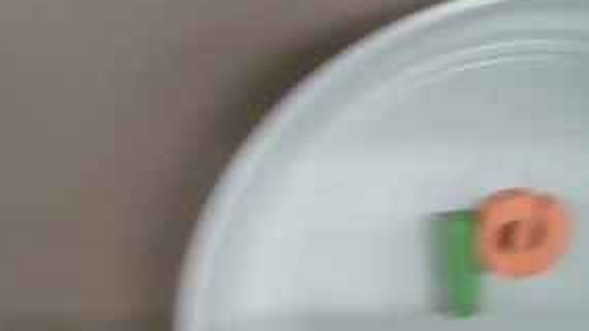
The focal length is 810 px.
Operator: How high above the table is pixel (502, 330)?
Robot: Its height is 0.000 meters.
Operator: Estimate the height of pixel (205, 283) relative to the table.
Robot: Its height is 0.021 meters.
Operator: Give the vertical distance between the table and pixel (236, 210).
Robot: Its height is 0.019 meters.
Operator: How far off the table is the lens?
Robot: It's 0.222 meters up.
